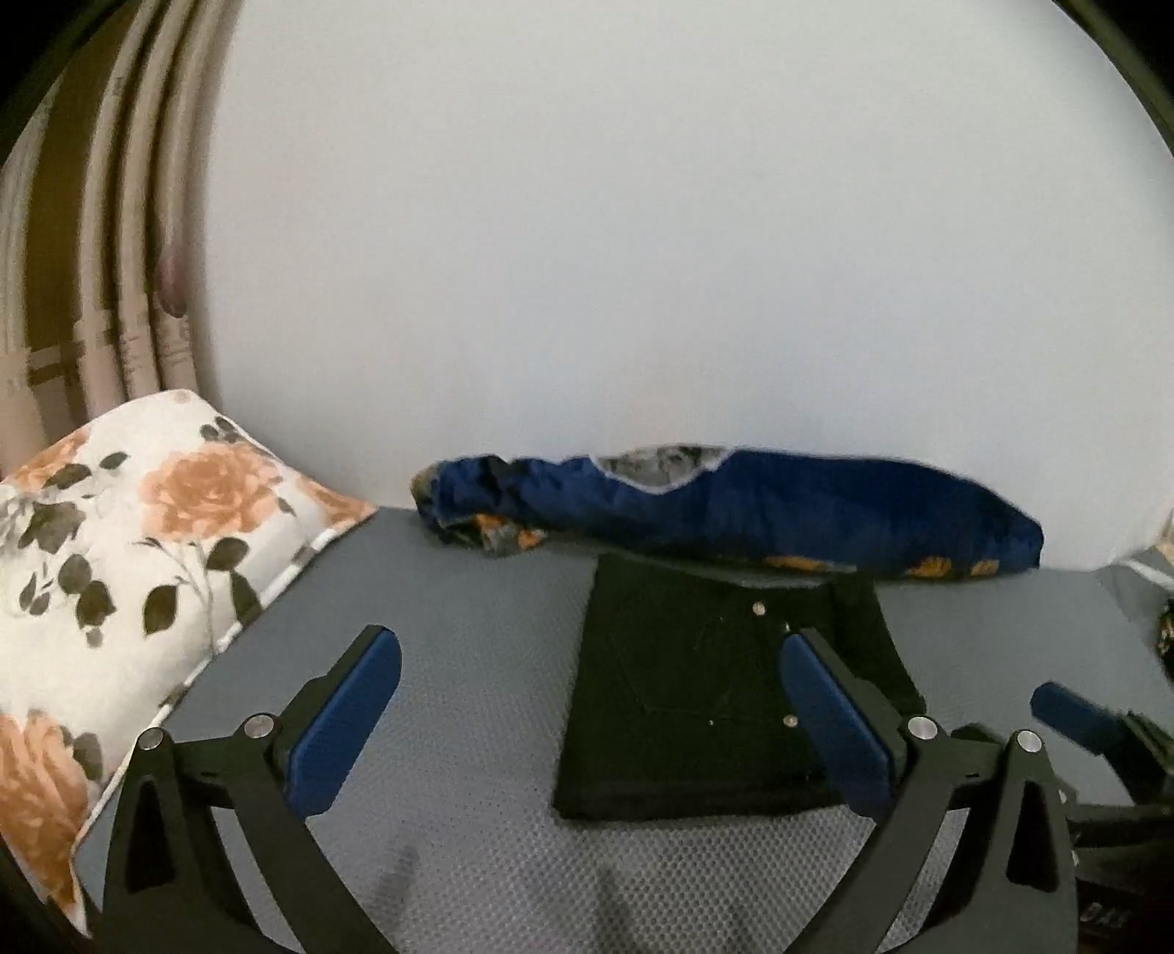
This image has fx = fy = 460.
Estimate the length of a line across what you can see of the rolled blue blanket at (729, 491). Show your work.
True span ≈ 12.4 cm
Opposite edges: (724, 564), (732, 449)
Span in the image = √((732 - 724)² + (564 - 449)²) = 115 px
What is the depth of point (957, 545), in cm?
41.7
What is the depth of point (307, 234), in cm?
46.4
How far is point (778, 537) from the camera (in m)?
0.445
